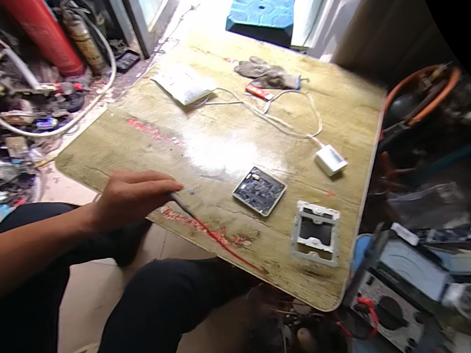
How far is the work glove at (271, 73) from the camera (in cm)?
61.7
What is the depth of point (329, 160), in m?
0.46
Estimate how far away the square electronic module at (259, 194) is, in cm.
45.2
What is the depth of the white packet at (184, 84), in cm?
57.5
